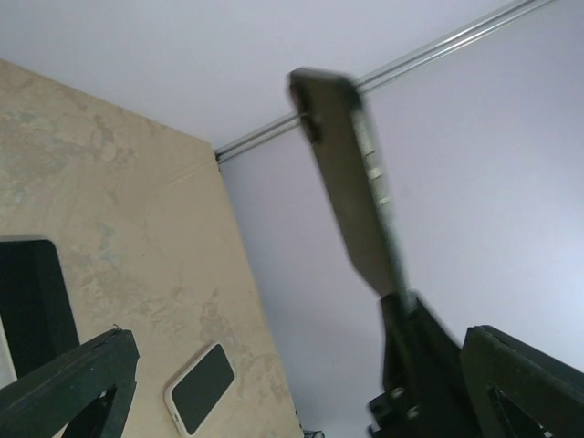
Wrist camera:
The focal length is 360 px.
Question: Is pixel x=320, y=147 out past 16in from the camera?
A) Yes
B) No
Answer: B) No

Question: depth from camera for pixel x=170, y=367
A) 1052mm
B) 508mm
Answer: B) 508mm

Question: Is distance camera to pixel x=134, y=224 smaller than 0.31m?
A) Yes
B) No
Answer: B) No

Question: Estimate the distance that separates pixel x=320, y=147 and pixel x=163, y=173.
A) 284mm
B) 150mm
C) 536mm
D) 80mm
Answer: C) 536mm

